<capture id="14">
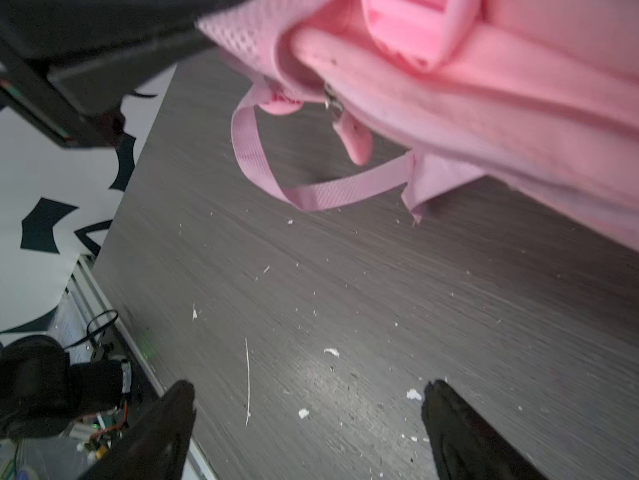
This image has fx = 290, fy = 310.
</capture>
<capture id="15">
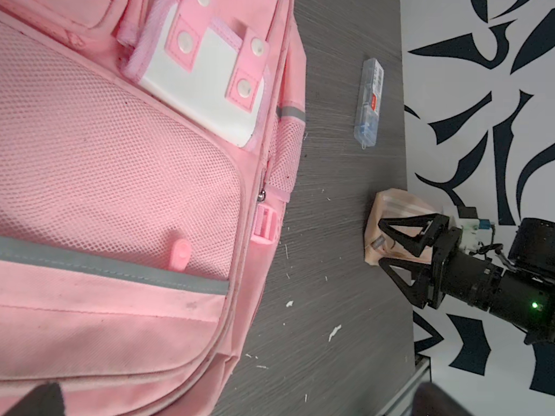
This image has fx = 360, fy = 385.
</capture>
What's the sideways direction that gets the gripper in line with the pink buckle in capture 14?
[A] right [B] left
[A]
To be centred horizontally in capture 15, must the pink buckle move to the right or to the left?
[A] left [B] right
[B]
